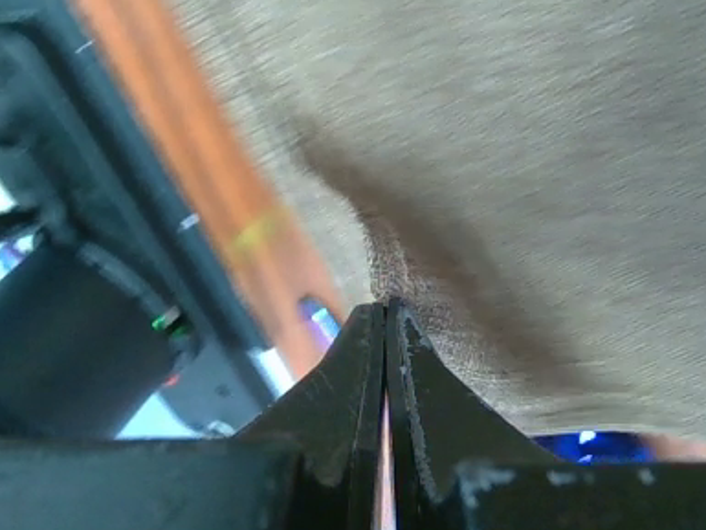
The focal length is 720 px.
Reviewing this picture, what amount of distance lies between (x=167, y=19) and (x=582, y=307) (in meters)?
0.12

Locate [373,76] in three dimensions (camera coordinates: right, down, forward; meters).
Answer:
(0.004, -0.039, 0.146)

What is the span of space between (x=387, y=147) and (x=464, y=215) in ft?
0.07

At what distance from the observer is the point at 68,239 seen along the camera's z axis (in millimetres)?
232

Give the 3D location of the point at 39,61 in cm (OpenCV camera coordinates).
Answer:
(-8.3, -5.4, 19.3)

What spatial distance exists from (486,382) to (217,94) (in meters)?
0.10

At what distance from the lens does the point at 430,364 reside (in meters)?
0.11

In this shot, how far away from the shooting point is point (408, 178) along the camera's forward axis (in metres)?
0.16

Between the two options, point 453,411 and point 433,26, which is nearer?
point 453,411

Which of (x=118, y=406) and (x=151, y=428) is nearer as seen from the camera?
(x=118, y=406)

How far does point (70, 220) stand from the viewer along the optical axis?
232mm

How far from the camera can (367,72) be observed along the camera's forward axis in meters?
0.15

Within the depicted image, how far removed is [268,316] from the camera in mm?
246

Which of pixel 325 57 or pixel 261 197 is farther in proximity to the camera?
pixel 261 197

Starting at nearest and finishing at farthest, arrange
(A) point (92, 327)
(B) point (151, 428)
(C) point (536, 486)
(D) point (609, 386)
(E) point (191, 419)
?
(C) point (536, 486) < (D) point (609, 386) < (A) point (92, 327) < (E) point (191, 419) < (B) point (151, 428)

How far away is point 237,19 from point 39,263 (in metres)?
0.12

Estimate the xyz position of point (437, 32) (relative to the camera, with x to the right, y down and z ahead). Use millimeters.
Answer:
(16, -43, 131)

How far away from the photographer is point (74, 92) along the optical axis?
7.90 inches

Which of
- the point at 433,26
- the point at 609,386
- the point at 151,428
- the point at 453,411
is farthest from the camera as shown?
the point at 151,428

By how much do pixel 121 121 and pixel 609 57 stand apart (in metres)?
0.14

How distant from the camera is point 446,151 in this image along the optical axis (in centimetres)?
15.0

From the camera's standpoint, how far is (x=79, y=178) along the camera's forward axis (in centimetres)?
21.6
